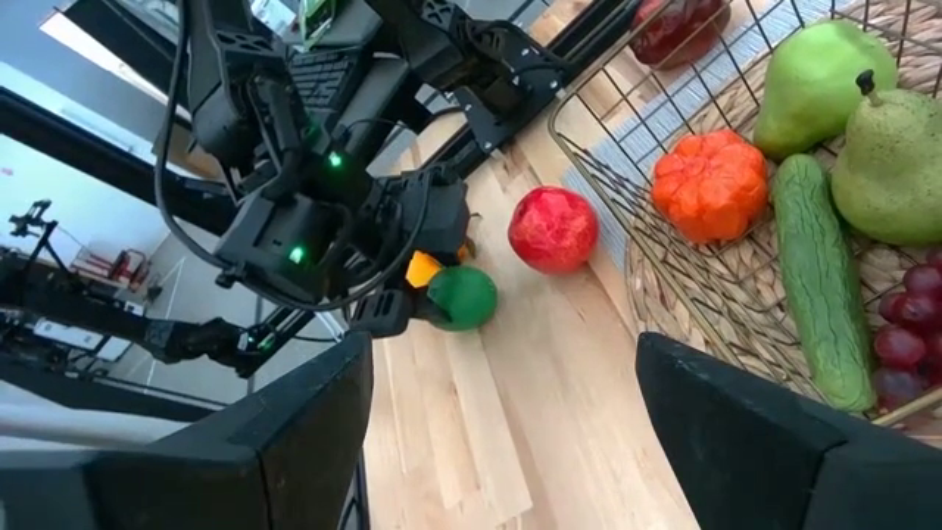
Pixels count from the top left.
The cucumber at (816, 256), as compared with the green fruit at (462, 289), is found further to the right in the image.
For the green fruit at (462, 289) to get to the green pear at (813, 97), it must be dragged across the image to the right.
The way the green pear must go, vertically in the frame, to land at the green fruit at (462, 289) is down.
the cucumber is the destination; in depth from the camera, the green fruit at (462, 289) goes closer
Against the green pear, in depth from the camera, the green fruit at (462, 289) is farther.
